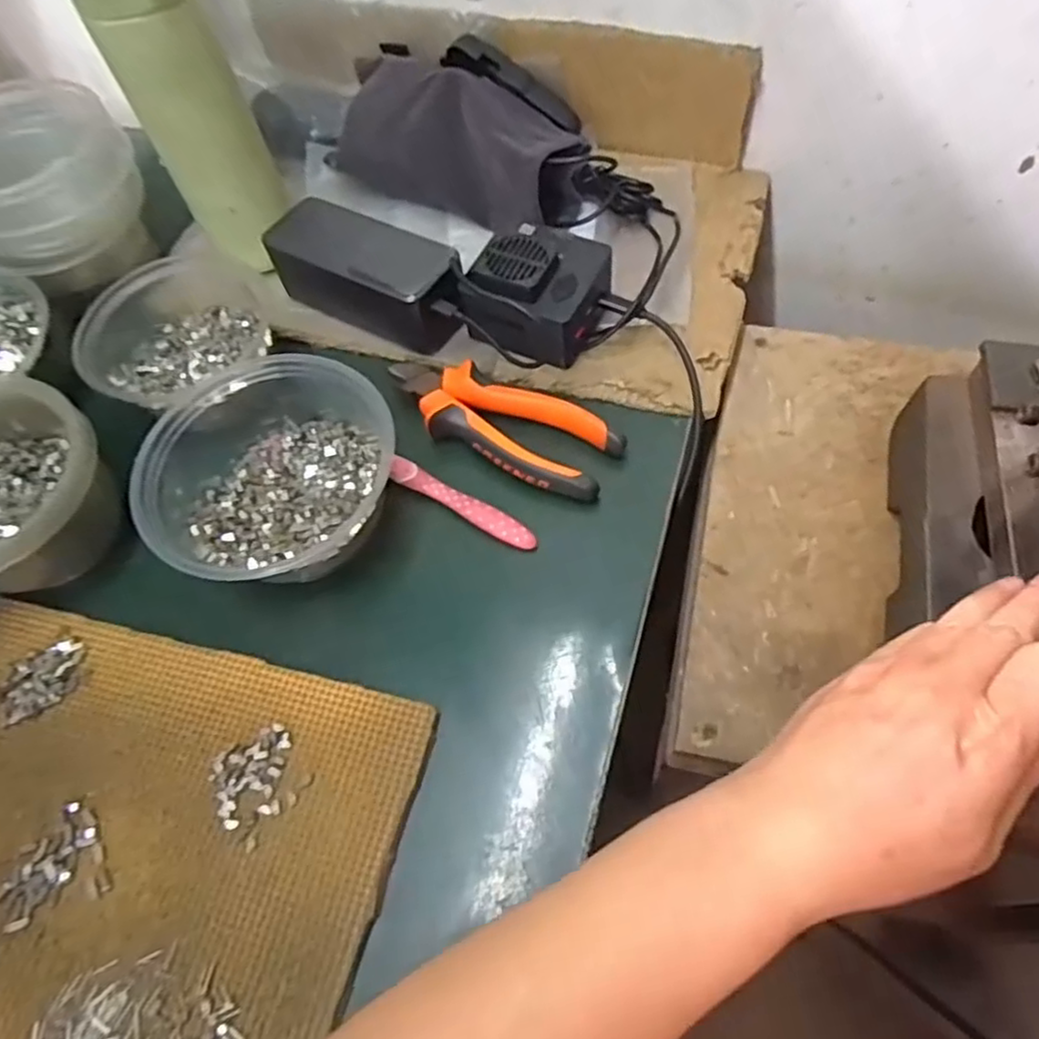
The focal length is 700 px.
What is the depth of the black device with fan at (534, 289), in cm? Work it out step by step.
Edge pixels: (469, 268), (601, 317)
Actual span ≈ 9.0 cm
Apparent span = √((601 − 469)² + (317 − 268)²) = 141 px
Depth = focal length × actual span ÷ apparent span = 700 × 9.0 ÷ 141 = 44.7 cm
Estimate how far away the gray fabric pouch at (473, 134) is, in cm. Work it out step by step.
Edge pixels: (342, 124), (580, 204)
Actual span ≈ 18.1 cm
Apparent span = √((580 − 342)² + (204 − 124)²) = 251 px
Depth = focal length × actual span ÷ apparent span = 700 × 18.1 ÷ 251 = 50.5 cm
